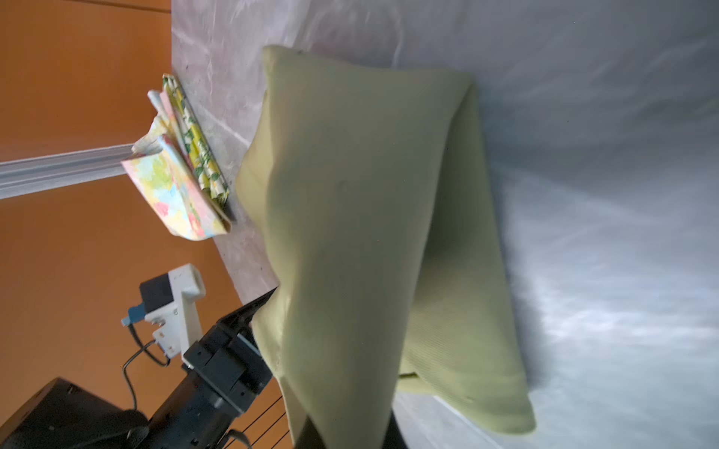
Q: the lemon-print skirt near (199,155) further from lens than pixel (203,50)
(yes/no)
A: Yes
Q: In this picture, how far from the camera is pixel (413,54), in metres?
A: About 0.114 m
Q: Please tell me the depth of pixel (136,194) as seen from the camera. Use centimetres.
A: About 56.5 cm
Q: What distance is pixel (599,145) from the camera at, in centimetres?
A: About 8.1 cm
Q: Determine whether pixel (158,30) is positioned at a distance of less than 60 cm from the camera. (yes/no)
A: Yes
